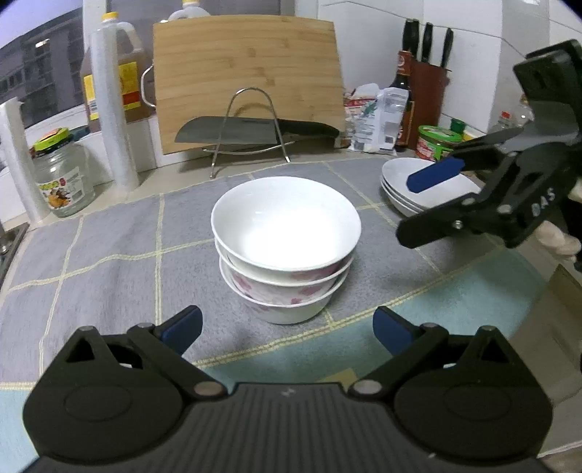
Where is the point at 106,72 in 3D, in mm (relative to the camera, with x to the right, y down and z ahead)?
(-281, -264, 285)

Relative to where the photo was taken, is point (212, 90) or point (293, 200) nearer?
point (293, 200)

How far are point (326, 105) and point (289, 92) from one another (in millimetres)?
80

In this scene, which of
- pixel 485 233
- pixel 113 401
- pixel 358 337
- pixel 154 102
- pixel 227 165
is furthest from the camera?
pixel 227 165

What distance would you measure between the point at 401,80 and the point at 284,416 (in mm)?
635

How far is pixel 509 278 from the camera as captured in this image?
0.27 meters

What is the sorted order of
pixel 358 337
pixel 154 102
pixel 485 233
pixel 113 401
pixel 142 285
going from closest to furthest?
pixel 113 401 → pixel 358 337 → pixel 142 285 → pixel 485 233 → pixel 154 102

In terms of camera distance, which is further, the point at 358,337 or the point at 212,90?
the point at 212,90

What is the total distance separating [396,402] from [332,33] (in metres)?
0.60

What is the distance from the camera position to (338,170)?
0.47 meters

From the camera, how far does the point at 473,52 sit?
39.6 cm

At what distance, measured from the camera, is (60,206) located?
0.34m

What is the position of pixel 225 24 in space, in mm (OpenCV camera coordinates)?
(-111, -389, 356)

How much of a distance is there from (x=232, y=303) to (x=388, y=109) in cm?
50.0

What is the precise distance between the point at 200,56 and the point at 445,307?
513 mm

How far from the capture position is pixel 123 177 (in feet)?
1.32

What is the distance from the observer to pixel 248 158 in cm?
51.6

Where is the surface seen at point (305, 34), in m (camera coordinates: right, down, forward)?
(0.034, -0.405, 0.411)

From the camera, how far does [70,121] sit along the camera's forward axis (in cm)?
42.5

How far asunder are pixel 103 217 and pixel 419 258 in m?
0.46

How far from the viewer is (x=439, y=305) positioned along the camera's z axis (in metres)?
0.24

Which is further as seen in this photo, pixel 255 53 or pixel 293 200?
pixel 255 53

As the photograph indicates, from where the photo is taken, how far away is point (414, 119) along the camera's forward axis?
0.54m
